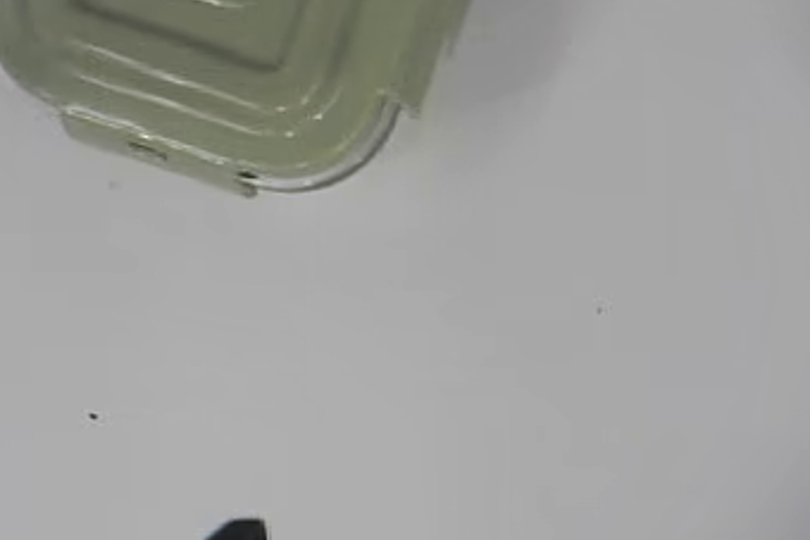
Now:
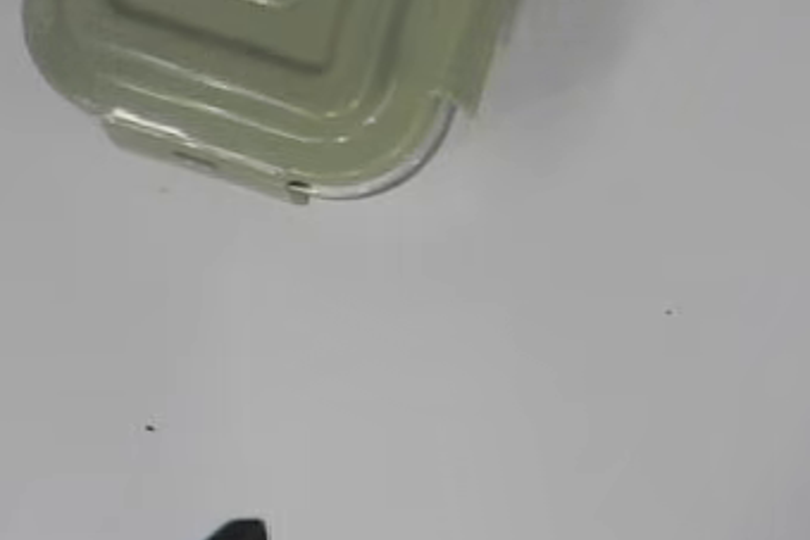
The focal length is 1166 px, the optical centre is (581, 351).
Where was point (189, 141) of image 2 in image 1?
[143, 133]
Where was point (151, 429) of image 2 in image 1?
[93, 416]
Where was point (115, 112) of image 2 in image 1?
[73, 105]
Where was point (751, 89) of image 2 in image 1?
[680, 105]
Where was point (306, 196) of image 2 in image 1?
[254, 187]
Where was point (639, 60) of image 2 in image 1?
[576, 76]
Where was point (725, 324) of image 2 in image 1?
[652, 325]
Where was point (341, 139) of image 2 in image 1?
[290, 133]
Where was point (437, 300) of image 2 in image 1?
[379, 297]
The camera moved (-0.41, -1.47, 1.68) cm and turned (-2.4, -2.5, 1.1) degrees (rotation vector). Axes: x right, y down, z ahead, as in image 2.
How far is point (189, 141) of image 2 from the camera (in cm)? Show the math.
Match in image 1: (143, 133)
Lens distortion: small
Without the rotation = (143, 133) rotated by (2.4, 2.5, -1.1) degrees = (192, 94)
Shift in y = 94 - 141 = -47 px
Pixels from centre = 94 - 351 = -257 px
Depth = (focal length * move down - pixels from centre * move ahead) / shift = (1166 * (-1.47) - (-257) * 1.68) / (-47) = (-1714.02 - (-431.76)) / (-47) = -1282.26 / (-47) = 27.3 cm
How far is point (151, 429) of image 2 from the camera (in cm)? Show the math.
Match in image 1: (93, 416)
Lens distortion: small
Without the rotation = (93, 416) rotated by (2.4, 2.5, -1.1) degrees = (153, 375)
Shift in y = 375 - 429 = -54 px
Pixels from centre = 375 - 351 = 24 px
Depth = (focal length * move down - pixels from centre * move ahead) / shift = (1166 * (-1.47) - 24 * 1.68) / (-54) = (-1714.02 - 40.32) / (-54) = -1754.34 / (-54) = 32.5 cm
